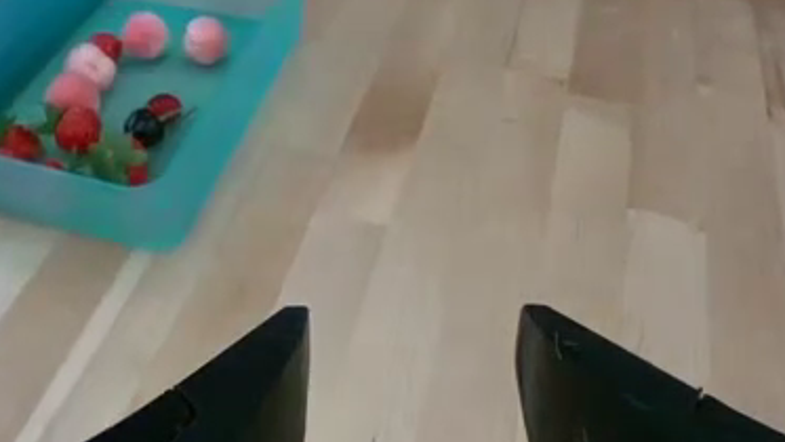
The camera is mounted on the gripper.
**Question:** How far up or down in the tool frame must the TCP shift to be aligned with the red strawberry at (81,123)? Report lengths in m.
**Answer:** 0.031 down

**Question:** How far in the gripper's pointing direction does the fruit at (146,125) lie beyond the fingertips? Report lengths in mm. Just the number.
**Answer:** 347

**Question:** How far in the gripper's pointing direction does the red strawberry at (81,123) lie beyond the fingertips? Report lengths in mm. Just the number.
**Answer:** 332

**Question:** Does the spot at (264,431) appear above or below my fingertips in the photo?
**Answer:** below

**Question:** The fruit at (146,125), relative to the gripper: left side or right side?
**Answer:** left

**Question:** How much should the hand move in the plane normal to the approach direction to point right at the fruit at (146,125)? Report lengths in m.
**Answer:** 0.149 left and 0.036 down

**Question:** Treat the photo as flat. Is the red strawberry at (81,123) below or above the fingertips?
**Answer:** above

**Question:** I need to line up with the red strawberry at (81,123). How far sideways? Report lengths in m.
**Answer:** 0.186 left

